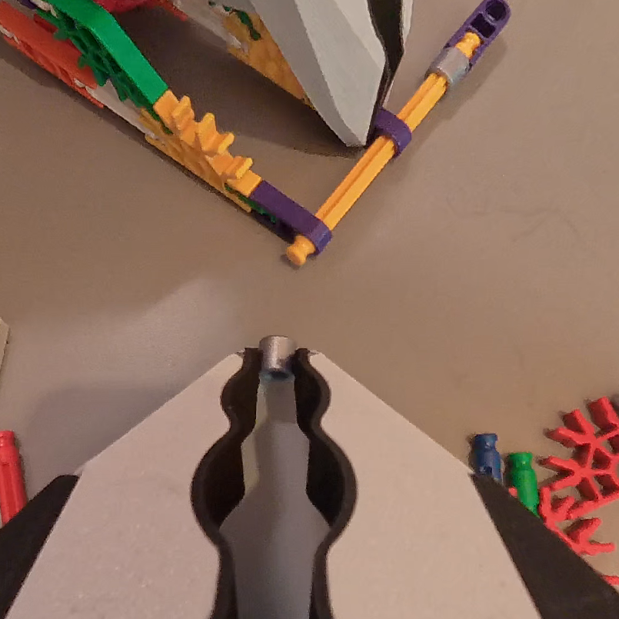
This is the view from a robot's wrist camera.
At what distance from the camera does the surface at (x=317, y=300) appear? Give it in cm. 17.2 cm
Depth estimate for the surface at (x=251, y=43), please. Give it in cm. 17.9 cm
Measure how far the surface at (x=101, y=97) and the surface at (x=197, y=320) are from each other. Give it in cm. 6.7 cm
